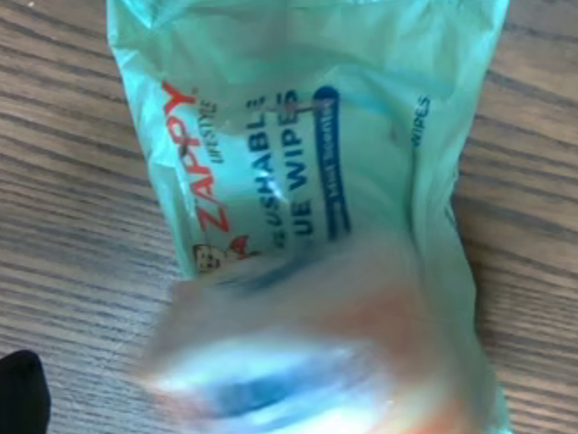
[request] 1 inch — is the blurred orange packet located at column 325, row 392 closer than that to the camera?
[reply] No
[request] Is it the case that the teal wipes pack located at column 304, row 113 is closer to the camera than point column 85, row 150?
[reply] Yes
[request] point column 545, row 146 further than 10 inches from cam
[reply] No
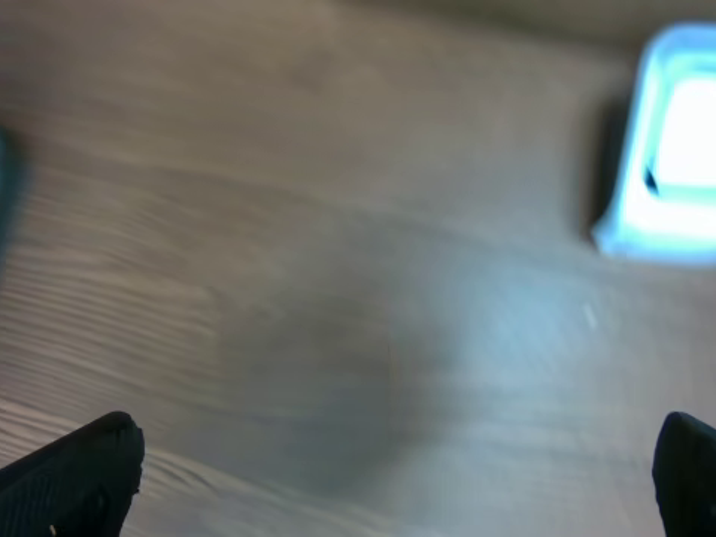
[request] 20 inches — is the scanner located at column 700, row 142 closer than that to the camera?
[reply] Yes
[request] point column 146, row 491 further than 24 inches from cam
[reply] No
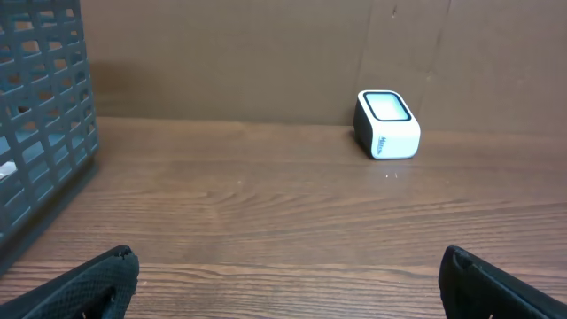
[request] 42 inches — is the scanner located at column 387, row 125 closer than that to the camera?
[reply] Yes
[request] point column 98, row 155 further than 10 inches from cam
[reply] Yes
